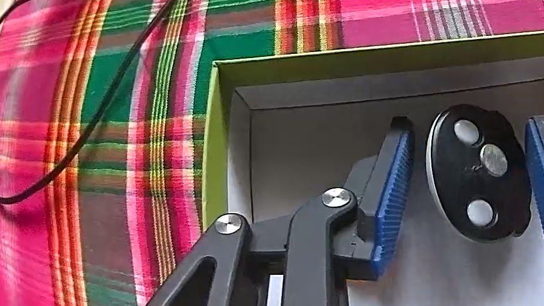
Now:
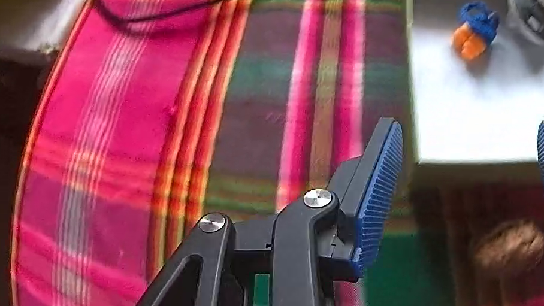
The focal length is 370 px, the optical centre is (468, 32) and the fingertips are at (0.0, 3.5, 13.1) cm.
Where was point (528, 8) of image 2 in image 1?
[469, 181]
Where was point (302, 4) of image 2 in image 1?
[125, 176]
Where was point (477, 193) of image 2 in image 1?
out of view
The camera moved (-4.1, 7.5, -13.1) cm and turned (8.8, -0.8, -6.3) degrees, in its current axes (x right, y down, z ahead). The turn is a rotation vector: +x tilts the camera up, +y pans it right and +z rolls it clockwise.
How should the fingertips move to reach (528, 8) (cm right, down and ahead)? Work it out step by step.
In image 1: (469, 181)
Lens distortion: small
With the camera's turn undone = (469, 181) rotated by (-8.8, 0.8, 6.3) degrees = (454, 251)
Disparity in y = 251 - 8 = 243 px
Pixels from centre = 251 - 32 = 219 px
Depth = (focal length × move down - pixels from centre × move ahead) / disparity = (370 × 7.5 - 219 × (-13.1)) / 243 = (2775 - (-2868.9)) / 243 = 5643.9 / 243 = 23.2 cm
Right of the camera = (x - centre x) × depth / focal length = (528 - 468) × 23.2 / 370 = 3.8 cm
Down from the camera = (y - centre y) × depth / focal length = (8 - 32) × 23.2 / 370 = -1.5 cm
Offset = (right, down, depth) - fingertips = (3.8, -1.5, 23.2) - (0.0, 3.5, 13.1) = (3.8, -5.0, 10.1) cm
Between the fingers? no
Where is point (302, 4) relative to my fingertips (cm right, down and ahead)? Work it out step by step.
In image 1: (125, 176)
Lens distortion: too large to triangulate
Depth by eye ≈ 21.4 cm
Right of the camera ≈ -10.4 cm
Down from the camera ≈ -1.8 cm
Offset = (right, down, depth) - fingertips = (-10.4, -1.8, 21.4) - (0.0, 3.5, 13.1) = (-10.4, -5.3, 8.3) cm
Between the fingers? no
